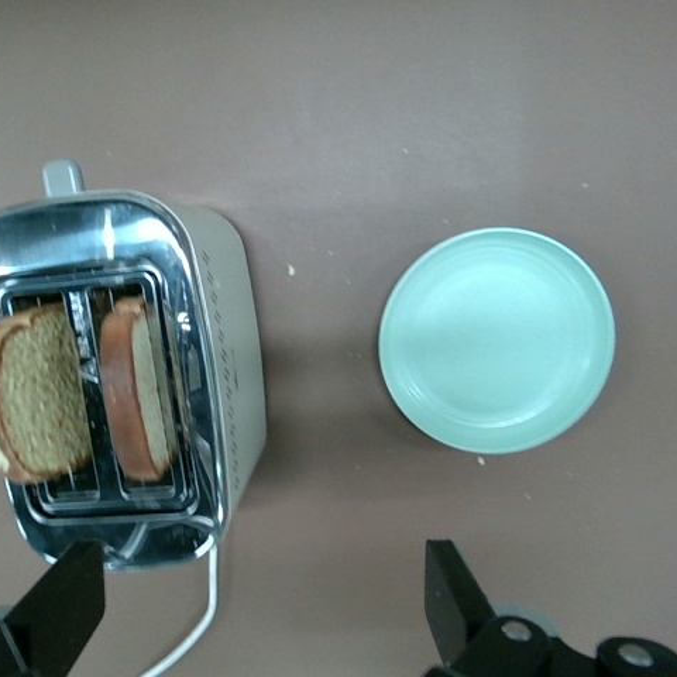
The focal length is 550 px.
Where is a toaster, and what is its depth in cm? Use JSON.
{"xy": [78, 247], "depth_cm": 32.9}
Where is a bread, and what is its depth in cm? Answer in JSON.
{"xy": [28, 402], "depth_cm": 32.8}
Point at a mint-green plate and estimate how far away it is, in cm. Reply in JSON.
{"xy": [498, 337], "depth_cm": 49.2}
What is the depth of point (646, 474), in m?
0.510
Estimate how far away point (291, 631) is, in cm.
57.4
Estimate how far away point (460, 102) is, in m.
0.466
